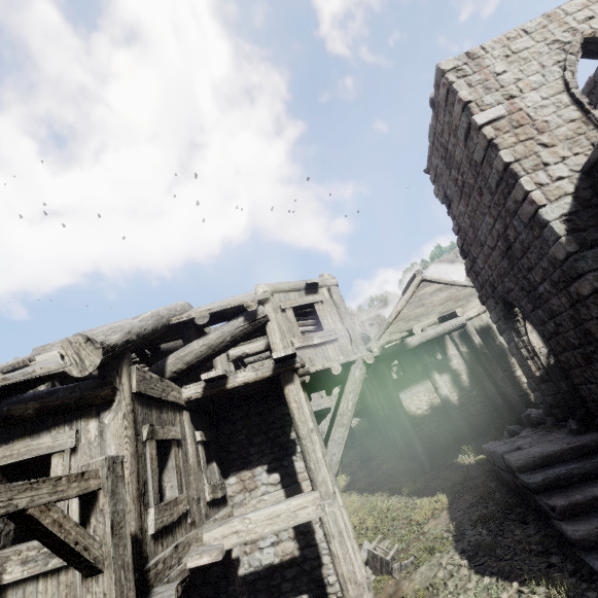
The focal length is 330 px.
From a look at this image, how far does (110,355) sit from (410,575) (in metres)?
8.13

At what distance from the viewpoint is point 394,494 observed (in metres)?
13.3

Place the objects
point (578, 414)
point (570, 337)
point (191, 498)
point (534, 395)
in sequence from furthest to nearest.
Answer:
point (534, 395) > point (578, 414) > point (570, 337) > point (191, 498)

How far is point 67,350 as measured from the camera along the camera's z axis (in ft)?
14.1

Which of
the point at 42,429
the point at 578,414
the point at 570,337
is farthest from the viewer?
the point at 578,414

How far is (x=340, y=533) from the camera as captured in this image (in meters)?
5.92

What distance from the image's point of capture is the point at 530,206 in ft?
23.8

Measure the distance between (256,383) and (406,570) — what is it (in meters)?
5.69

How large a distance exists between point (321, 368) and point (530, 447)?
5712 millimetres

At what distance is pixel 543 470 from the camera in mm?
7075

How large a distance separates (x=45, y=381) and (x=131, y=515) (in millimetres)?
3701

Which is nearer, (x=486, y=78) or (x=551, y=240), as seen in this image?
(x=551, y=240)

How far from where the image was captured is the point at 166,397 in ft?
20.1

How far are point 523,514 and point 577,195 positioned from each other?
24.1 ft

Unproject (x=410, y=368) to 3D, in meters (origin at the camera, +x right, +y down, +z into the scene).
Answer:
(5.84, 3.70, 17.18)

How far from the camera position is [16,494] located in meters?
2.30

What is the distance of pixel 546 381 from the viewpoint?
33.0 ft

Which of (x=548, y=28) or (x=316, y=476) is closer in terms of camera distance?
(x=316, y=476)

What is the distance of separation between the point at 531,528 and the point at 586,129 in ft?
29.1

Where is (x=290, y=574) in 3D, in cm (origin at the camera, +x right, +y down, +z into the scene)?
(-19, 635, 746)

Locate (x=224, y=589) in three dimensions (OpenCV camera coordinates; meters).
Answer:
(-1.69, 6.62, 7.41)

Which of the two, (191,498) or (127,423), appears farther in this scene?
(191,498)

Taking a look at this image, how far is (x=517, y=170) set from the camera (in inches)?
294
